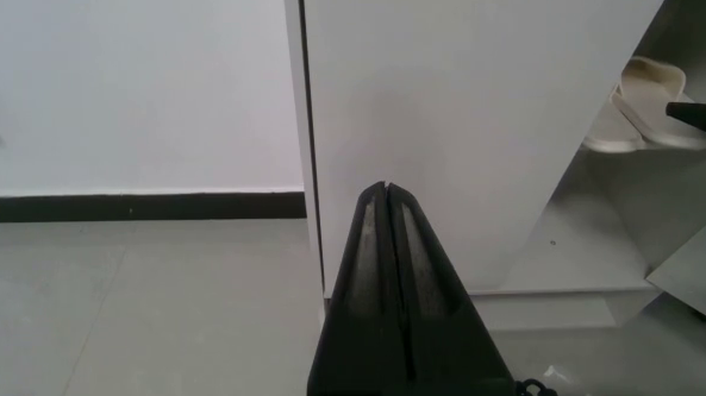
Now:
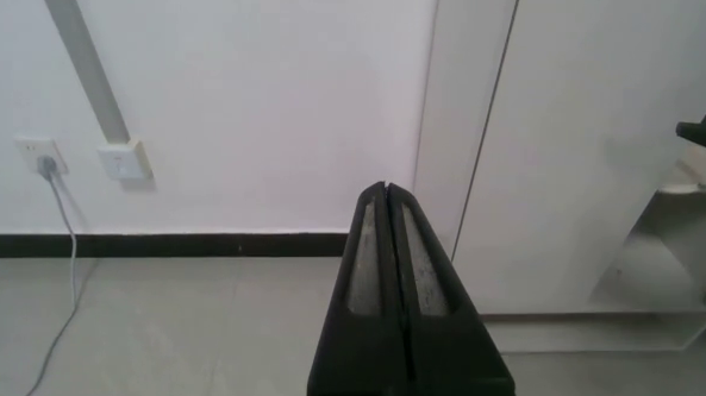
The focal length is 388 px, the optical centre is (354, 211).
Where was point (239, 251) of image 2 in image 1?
[124, 215]
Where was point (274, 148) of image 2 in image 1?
[129, 89]
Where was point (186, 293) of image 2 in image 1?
[61, 263]
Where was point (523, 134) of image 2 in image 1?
[355, 64]
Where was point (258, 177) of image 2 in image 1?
[122, 127]
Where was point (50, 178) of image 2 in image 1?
out of view
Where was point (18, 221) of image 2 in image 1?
out of view
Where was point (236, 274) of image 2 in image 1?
[122, 240]
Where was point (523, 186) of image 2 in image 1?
[380, 144]
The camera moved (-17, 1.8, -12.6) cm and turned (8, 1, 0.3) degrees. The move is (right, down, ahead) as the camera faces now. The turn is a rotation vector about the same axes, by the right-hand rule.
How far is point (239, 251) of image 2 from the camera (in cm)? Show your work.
In image 1: (124, 215)
Lens distortion: small
With the camera's turn undone = (124, 215) rotated by (-8, -1, -0.3) degrees = (112, 271)
Shift in x = 112 - 239 = -127 px
Pixels from centre = 112 - 354 = -242 px
Depth = (focal length · move right - pixels from centre · move ahead) / shift = (388 · (-17) - (-242) · (-12.6)) / (-127) = (-6596 - 3049.2) / (-127) = -9645.2 / (-127) = 75.9 cm
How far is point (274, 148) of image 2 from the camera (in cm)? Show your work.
In image 1: (129, 89)
Lens distortion: small
With the camera's turn undone = (129, 89) rotated by (-8, -1, -0.3) degrees = (127, 147)
Shift in x = 127 - 274 = -147 px
Pixels from centre = 127 - 354 = -227 px
Depth = (focal length · move right - pixels from centre · move ahead) / shift = (388 · (-17) - (-227) · (-12.6)) / (-147) = (-6596 - 2860.2) / (-147) = -9456.2 / (-147) = 64.3 cm
